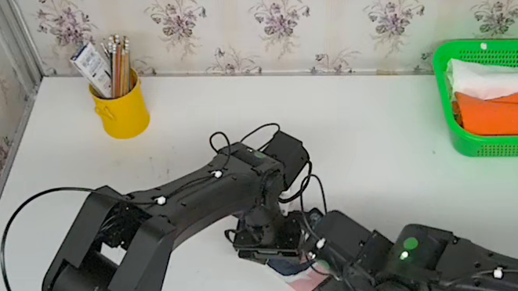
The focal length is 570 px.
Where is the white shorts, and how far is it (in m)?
(486, 83), 1.124 m
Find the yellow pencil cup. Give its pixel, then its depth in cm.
(126, 116), 106.2 cm
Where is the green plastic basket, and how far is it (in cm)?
(476, 145), 103.8 cm
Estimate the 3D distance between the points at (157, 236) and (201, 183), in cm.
11.7
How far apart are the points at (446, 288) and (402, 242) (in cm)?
7.5
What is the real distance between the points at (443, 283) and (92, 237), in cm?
33.0
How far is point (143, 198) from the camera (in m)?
0.557
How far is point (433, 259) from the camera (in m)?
0.565
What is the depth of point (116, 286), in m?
0.512
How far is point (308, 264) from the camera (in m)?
0.635
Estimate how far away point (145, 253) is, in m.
0.511
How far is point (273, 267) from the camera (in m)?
0.928
